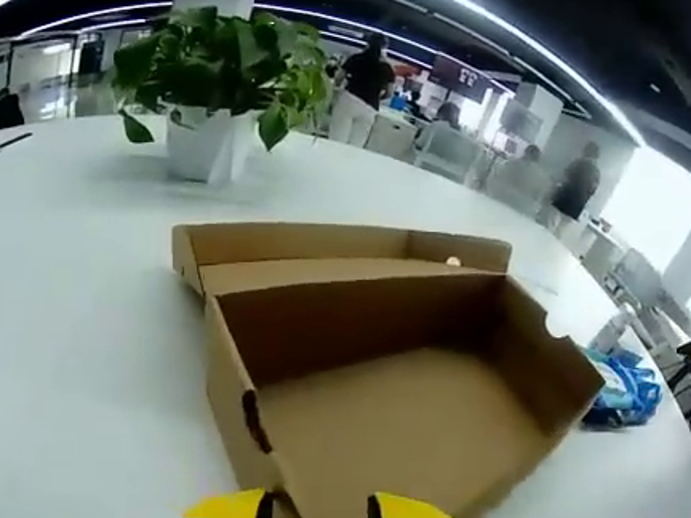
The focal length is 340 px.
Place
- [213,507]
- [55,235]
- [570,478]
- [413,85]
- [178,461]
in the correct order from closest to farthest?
1. [213,507]
2. [178,461]
3. [570,478]
4. [55,235]
5. [413,85]

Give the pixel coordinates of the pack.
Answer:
[626, 386]

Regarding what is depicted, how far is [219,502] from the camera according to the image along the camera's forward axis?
75 millimetres

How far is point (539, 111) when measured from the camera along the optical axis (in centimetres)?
441.6

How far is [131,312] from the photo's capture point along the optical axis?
0.244 m

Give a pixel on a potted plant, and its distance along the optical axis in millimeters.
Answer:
(213, 74), 360 millimeters

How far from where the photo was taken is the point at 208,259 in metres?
0.299

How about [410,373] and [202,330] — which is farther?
[410,373]

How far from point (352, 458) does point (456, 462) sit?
0.280ft

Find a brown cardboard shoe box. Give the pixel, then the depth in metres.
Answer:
[403, 400], 0.249 metres

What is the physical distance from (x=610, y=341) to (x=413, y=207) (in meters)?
0.457

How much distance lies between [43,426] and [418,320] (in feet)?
1.008

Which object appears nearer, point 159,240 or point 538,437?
point 538,437

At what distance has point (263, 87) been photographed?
0.433 meters

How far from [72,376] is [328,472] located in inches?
7.79

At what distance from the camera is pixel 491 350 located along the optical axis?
331 millimetres

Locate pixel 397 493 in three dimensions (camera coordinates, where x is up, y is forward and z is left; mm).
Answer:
(-147, 177, -37)

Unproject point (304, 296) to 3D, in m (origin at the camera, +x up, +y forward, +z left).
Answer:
(-0.023, 0.203, 0.025)

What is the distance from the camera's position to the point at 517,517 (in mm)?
184

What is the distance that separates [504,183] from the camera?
3019 millimetres
